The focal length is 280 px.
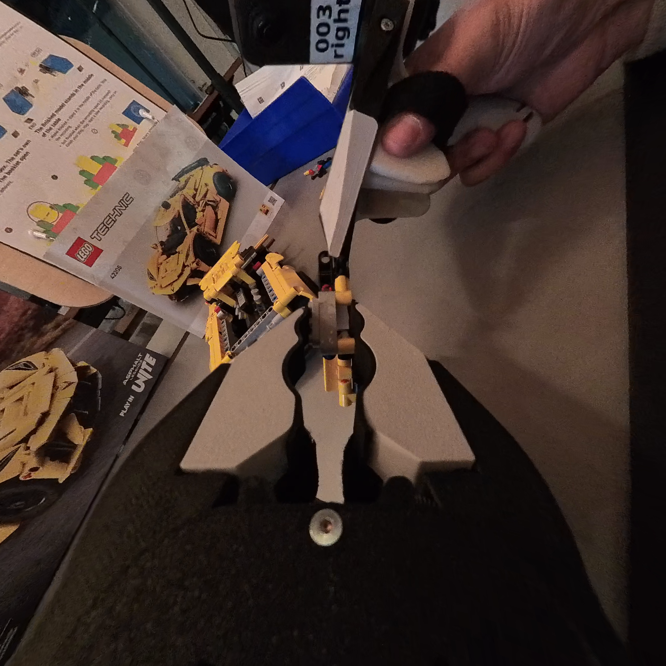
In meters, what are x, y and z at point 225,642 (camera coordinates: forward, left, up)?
(0.038, 0.015, -0.042)

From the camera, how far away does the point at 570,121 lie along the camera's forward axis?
0.204 m

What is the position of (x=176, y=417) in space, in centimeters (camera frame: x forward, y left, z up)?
(7.5, 4.2, -2.3)

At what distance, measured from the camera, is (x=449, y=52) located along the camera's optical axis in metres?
0.131

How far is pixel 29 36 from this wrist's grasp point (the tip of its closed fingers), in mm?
586

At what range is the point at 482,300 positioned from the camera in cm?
17.9

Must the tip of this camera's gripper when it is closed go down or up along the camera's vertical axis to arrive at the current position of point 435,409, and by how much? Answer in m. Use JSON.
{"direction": "down", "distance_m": 0.036}

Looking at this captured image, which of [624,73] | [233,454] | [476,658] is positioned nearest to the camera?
[476,658]

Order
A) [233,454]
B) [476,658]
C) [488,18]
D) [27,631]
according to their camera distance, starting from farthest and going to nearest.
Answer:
[27,631] > [488,18] > [233,454] > [476,658]

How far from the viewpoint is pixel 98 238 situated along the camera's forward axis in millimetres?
332

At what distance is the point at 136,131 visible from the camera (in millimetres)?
406

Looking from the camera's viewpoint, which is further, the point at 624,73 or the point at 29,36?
the point at 29,36

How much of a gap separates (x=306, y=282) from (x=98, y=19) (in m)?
4.976

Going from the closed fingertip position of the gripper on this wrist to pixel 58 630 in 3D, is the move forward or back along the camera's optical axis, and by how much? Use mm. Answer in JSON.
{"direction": "back", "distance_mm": 111}

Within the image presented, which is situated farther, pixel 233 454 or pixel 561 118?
pixel 561 118

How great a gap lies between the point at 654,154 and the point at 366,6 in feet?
0.545

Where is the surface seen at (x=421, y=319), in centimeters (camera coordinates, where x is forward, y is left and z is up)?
(20.1, -6.3, 1.0)

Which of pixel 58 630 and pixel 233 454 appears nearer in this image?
pixel 58 630

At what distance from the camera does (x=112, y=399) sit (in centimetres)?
39.7

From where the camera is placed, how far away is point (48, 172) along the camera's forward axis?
0.357 m

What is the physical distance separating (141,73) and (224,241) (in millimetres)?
4675

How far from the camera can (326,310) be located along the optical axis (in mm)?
131

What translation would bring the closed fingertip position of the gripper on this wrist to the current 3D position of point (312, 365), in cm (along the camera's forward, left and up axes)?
(9.5, 1.8, -4.3)

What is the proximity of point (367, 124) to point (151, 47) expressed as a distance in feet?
16.486

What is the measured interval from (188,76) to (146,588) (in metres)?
5.122

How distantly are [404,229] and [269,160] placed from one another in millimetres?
390

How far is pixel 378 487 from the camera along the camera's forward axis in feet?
0.536
